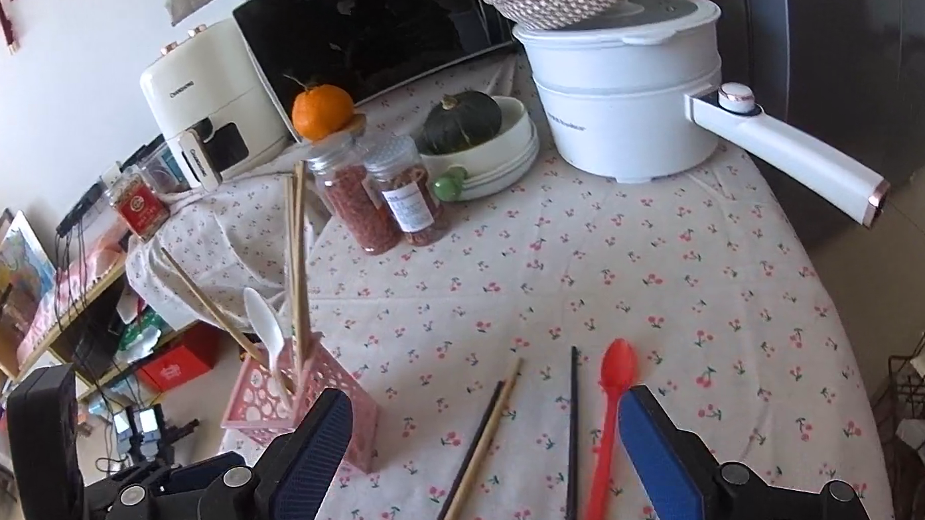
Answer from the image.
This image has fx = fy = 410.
Query: What's nearer the camera in this picture, the red spoon or the white electric pot?
Result: The red spoon
Query: Set the gripper width for the squash: how wide is it? No need to be exact.
Result: 10 cm
Query: Taking depth into account, what's the distance between the black chopstick at (x=572, y=493) and the squash at (x=484, y=136)? No need to be exact.
Result: 39 cm
Query: Could you tell me how far apart the red spoon at (x=608, y=454) and the white electric pot at (x=624, y=109) really are? No need to be exact.
Result: 31 cm
